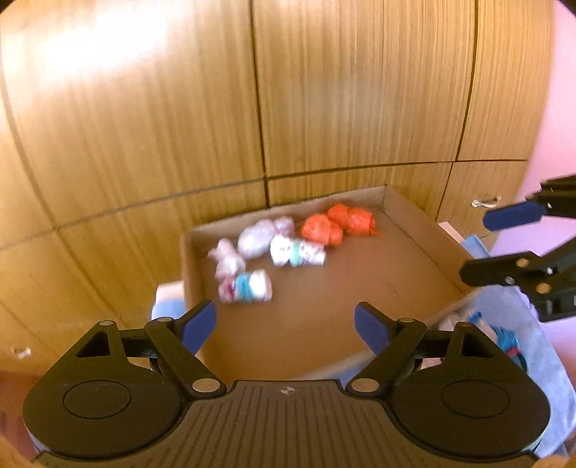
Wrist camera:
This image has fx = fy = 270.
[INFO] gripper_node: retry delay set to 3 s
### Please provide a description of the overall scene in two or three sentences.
An open-topped container holding several small rolled fabric bundles stands in front of wooden panels. Black mechanical parts extend across the bottom of the view, and another black jointed mechanism reaches in from the right. A few more patterned items lie outside the container at the lower right.

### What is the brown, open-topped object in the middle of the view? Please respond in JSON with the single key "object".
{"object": "box"}

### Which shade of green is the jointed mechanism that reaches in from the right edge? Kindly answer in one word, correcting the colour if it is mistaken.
Black

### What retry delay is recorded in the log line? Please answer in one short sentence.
The recorded retry delay is 3 s.

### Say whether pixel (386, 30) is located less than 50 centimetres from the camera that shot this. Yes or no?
yes

